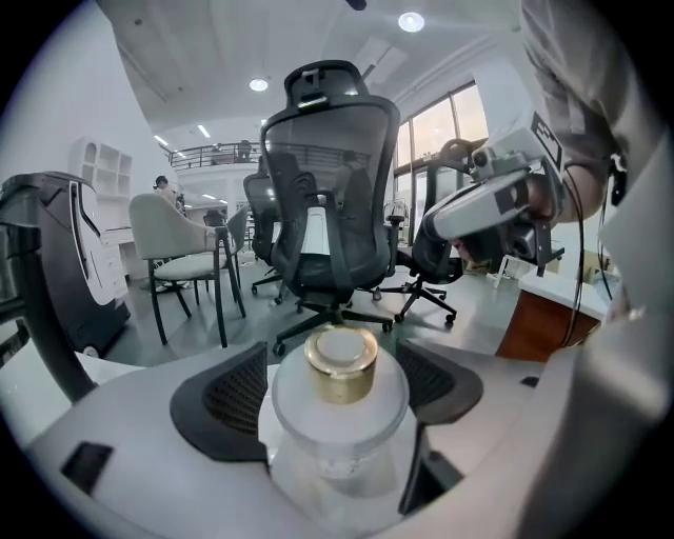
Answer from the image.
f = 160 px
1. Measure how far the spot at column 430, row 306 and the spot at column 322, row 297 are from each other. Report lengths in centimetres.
105.0 cm
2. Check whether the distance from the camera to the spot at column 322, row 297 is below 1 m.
Yep
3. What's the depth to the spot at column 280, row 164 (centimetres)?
52.3 cm
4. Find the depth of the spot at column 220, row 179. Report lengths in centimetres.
410.5 cm
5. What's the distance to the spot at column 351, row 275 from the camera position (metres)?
0.537 m
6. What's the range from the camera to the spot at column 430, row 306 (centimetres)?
119.7 cm
